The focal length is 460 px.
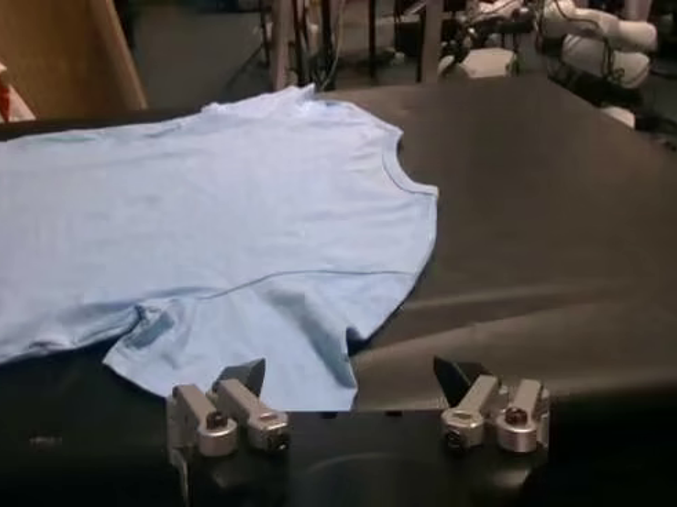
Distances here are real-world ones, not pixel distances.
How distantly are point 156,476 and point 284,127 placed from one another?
454 millimetres

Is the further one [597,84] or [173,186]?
[597,84]

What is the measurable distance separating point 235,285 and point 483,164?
306mm

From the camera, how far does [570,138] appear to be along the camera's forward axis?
21.19 inches

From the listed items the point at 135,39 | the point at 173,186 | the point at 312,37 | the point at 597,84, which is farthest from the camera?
the point at 135,39

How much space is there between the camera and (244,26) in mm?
4946

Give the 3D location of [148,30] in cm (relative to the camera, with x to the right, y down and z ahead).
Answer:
(-216.7, -252.9, 512.1)

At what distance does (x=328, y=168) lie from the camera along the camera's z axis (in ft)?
1.636

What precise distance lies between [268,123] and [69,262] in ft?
1.038

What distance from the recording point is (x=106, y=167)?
53.4cm

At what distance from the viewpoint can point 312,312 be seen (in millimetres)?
307

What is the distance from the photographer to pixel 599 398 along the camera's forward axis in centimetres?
26.4

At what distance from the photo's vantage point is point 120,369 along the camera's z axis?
0.926 feet

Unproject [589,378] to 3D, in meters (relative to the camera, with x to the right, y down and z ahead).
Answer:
(0.151, 0.075, 0.274)

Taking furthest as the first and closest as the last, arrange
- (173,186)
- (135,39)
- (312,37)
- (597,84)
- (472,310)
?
(135,39), (312,37), (597,84), (173,186), (472,310)

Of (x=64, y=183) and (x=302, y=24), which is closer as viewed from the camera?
(x=64, y=183)

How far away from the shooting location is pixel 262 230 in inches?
16.25

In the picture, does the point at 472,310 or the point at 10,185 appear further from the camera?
the point at 10,185

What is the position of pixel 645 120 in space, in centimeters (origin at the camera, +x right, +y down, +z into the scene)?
(147.8, -63.9, 220.6)

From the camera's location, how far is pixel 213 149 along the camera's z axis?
557 millimetres

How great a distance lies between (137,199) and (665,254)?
48.7 cm

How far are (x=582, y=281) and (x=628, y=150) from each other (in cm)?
24.9

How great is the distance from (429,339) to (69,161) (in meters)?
0.493
